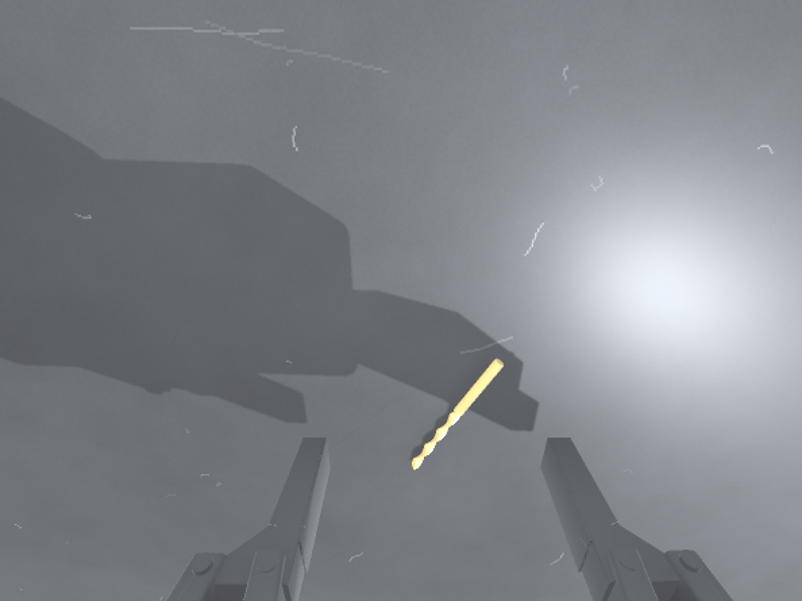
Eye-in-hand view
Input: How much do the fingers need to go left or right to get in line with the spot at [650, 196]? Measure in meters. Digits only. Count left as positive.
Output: -0.056
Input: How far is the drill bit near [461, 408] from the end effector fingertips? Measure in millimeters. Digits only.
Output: 17
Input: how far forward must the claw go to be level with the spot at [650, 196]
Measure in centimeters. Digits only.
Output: 1.1
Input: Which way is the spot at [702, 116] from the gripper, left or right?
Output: right
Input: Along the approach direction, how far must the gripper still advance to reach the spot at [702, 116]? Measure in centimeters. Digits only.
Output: 1.1
